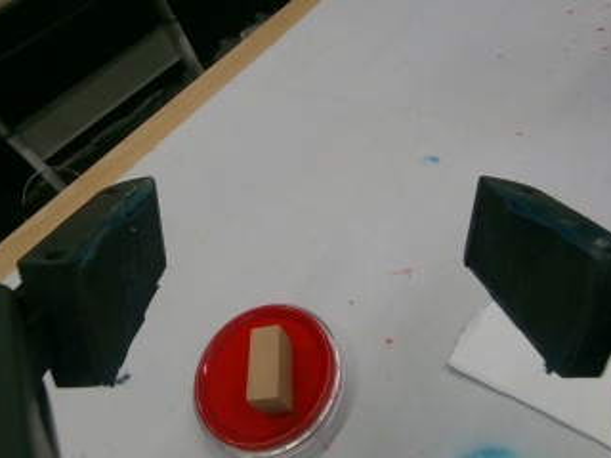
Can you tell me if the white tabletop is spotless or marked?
Marked with coloured specks
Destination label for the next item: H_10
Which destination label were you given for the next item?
H_10
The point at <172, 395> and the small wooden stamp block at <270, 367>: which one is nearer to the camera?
small wooden stamp block at <270, 367>
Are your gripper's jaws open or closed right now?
Open
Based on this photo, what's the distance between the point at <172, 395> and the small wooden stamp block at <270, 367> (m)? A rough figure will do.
0.08
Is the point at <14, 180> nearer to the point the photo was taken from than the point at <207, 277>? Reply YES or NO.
NO.
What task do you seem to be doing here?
I seem to be reaching for a small wooden block that sits in a round red dish.
